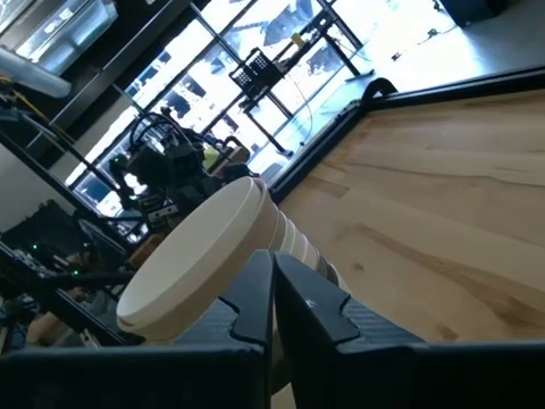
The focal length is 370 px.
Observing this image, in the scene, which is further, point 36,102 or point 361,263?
point 36,102

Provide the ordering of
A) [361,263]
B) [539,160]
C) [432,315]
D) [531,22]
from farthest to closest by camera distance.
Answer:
[531,22]
[361,263]
[539,160]
[432,315]

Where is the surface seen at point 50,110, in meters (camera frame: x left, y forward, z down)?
(2.799, 4.441, -1.181)

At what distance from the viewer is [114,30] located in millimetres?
4340

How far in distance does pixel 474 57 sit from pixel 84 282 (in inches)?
122.29

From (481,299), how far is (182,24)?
484.1 cm

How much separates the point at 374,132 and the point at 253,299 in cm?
65.6

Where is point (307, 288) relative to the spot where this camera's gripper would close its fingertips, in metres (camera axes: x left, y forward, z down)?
(-0.005, -0.028, 0.000)

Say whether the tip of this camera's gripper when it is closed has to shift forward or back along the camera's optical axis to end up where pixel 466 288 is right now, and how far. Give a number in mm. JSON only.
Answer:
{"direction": "forward", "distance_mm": 194}

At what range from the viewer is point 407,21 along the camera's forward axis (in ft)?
13.211

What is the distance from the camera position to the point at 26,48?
11.710 ft

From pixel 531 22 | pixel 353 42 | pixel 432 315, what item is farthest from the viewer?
pixel 353 42

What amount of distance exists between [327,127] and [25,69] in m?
3.410

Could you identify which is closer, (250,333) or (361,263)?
(250,333)

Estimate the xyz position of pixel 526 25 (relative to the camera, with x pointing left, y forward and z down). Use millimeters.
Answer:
(-1718, 2629, -1215)

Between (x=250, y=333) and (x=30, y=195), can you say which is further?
(x=30, y=195)

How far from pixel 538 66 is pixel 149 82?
15.102 ft

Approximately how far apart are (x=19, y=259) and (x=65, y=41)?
430.7 cm

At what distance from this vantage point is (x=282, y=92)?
14.520ft

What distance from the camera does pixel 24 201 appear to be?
174.91 inches

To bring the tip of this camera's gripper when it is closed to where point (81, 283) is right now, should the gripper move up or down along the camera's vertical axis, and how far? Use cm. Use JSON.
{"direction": "down", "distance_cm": 13.8}

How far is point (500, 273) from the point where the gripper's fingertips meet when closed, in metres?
0.251

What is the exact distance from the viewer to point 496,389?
1.51 inches

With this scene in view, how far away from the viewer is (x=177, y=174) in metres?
0.584

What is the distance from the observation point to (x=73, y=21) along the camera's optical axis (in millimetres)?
3886

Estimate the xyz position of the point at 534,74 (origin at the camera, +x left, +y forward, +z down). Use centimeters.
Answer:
(-28.5, 42.4, -14.2)

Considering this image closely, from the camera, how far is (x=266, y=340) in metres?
0.061
